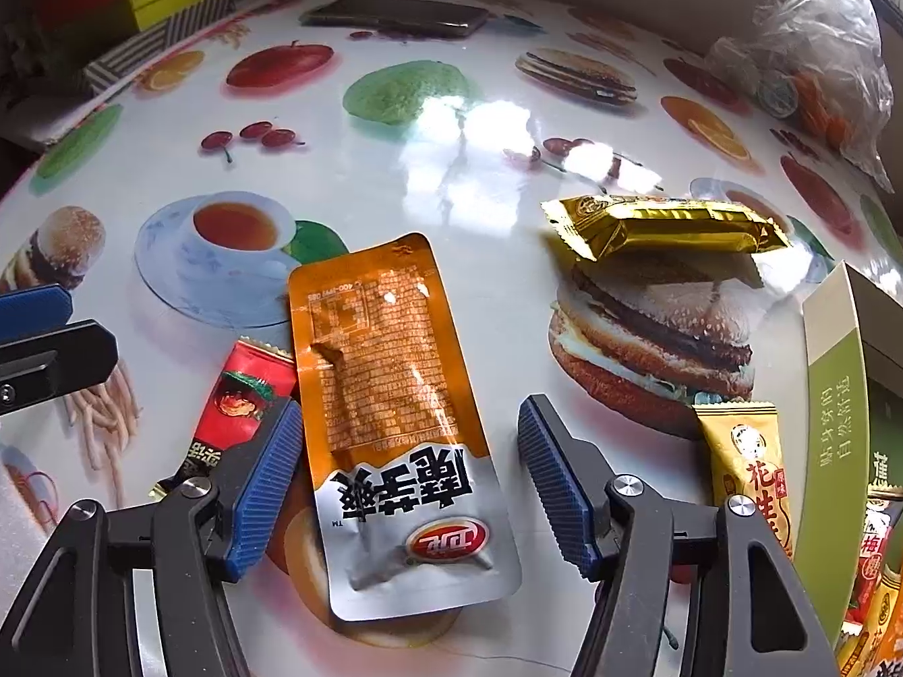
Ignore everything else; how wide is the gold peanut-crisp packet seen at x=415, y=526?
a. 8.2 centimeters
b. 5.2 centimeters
b

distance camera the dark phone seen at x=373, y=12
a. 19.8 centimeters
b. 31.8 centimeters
b

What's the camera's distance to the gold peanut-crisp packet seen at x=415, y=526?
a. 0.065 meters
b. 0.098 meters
b

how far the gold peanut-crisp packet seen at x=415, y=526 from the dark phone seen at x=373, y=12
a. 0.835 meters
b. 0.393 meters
b

